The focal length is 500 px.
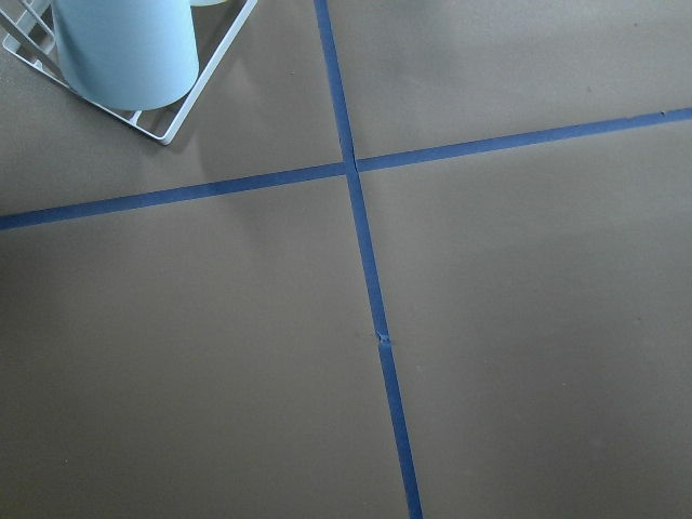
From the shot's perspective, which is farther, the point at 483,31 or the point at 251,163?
the point at 483,31

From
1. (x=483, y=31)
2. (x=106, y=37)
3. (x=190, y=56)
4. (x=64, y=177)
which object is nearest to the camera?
(x=106, y=37)

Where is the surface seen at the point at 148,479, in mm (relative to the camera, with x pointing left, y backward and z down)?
(138, -351, 152)

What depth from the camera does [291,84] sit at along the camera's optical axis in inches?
14.90

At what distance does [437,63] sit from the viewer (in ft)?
1.287

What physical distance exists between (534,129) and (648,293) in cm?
15.9

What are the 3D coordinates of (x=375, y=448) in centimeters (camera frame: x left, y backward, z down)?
(-2.1, -37.0, 13.6)

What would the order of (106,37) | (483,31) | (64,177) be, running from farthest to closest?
1. (483,31)
2. (64,177)
3. (106,37)

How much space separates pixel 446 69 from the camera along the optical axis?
1.289 feet

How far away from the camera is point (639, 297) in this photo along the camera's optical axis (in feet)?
1.310

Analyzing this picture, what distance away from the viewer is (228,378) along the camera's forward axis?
14.21 inches

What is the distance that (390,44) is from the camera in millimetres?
389

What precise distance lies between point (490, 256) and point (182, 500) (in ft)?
0.938

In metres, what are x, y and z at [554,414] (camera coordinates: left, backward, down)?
(-0.159, -0.386, 0.117)

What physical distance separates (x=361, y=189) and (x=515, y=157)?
0.125 m

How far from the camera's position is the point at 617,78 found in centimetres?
40.8

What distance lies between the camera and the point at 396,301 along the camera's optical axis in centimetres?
37.8

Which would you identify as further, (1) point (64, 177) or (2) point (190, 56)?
(1) point (64, 177)

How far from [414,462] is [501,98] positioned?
0.941 feet

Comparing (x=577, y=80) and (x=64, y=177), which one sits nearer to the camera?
(x=64, y=177)

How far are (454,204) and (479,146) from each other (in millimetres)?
51

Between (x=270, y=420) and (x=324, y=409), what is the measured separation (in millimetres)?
40

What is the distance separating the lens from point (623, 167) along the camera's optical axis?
1.327 feet
